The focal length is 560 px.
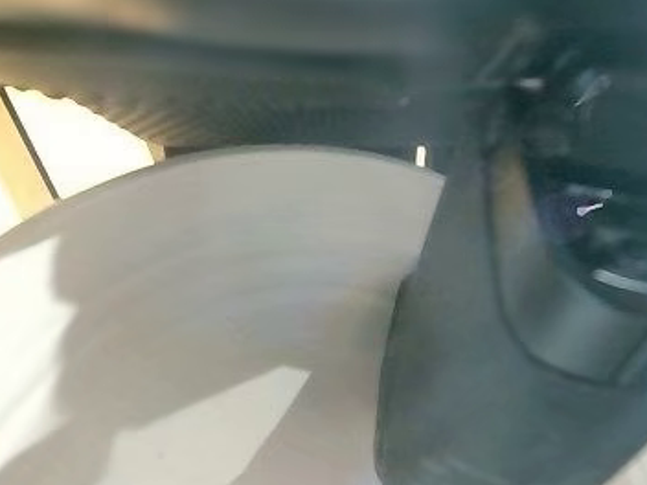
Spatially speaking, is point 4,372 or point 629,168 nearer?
point 629,168

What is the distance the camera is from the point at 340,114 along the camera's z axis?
0.244 feet

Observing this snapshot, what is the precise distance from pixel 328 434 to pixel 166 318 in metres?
0.037

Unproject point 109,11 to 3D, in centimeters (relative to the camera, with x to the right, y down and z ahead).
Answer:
(-2.0, -2.1, 5.7)

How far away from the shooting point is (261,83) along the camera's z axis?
66 mm

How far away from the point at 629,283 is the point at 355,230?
0.053 m

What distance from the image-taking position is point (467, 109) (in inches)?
2.59

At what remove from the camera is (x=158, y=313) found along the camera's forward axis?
97mm

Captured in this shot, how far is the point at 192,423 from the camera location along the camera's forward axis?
102 mm

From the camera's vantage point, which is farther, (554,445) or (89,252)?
(89,252)

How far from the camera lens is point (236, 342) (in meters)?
0.102

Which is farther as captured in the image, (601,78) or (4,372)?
(4,372)

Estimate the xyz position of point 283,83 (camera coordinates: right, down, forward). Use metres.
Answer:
(-0.004, -0.018, 0.066)

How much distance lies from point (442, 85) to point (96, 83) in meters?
0.039

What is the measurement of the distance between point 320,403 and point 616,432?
0.061m

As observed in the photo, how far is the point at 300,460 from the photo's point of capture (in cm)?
10.4

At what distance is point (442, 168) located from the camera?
0.086 meters

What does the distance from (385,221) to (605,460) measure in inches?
1.97

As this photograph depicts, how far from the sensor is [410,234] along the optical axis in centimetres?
9.5

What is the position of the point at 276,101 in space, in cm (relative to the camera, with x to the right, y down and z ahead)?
(-0.6, -1.7, 7.2)

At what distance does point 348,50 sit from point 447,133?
2.1 centimetres
